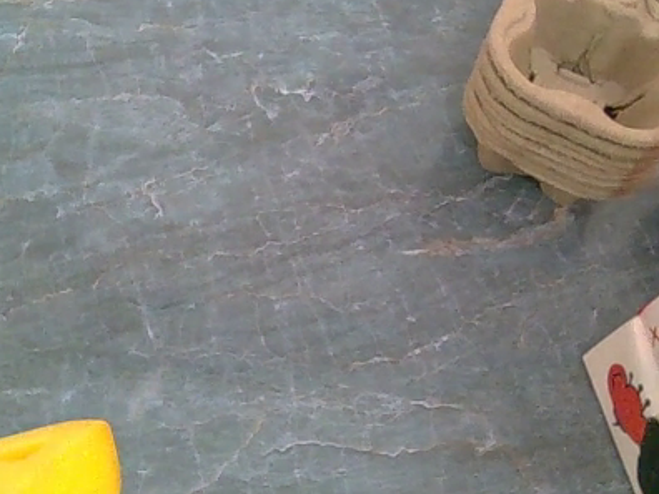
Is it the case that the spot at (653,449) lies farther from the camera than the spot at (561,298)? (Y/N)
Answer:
N
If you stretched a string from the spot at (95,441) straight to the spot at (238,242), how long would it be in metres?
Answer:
Close to 0.246 m.
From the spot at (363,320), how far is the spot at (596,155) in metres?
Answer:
Straight line: 0.136 m.
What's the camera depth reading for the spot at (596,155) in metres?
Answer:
It's about 0.298 m away.
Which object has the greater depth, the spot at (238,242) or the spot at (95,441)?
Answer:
It would be the spot at (238,242).
